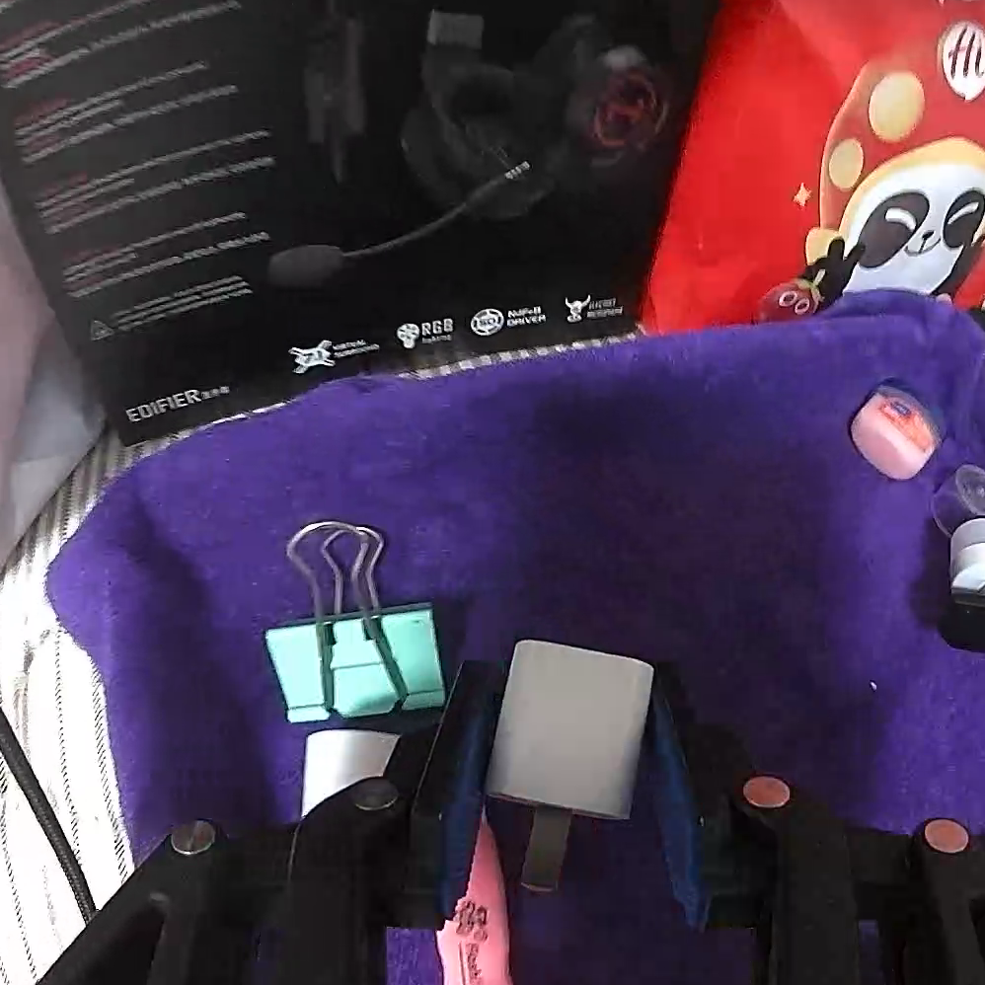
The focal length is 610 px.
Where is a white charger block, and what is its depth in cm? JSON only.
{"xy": [573, 714], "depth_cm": 10.1}
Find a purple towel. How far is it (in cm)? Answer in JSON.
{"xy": [677, 500], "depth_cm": 19.1}
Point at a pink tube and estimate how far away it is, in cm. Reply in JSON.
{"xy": [475, 946], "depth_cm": 10.8}
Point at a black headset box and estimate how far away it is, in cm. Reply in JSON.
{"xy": [316, 113], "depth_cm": 12.0}
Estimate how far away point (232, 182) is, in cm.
12.5
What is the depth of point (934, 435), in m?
0.20
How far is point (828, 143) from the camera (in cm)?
16.3
